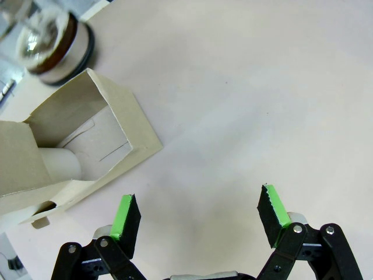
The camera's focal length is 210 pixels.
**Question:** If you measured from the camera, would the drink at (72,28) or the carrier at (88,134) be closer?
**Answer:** the drink

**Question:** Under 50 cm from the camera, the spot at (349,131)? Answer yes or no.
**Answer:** yes

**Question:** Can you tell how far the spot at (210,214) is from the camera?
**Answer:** 23.4 cm

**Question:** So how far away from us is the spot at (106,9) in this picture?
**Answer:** 27.1 cm

